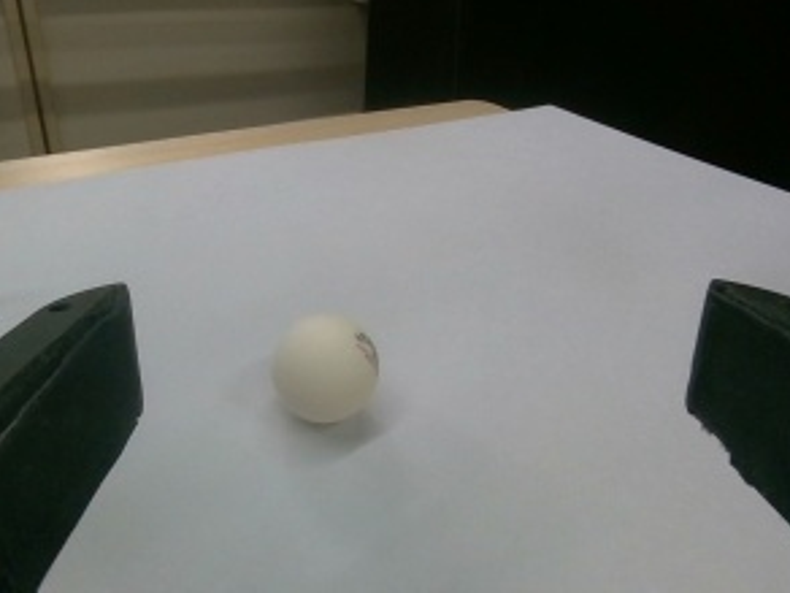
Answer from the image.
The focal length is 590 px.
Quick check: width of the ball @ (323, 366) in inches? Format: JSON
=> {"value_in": 1.5}
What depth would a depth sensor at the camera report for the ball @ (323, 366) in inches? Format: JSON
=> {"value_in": 8.0}
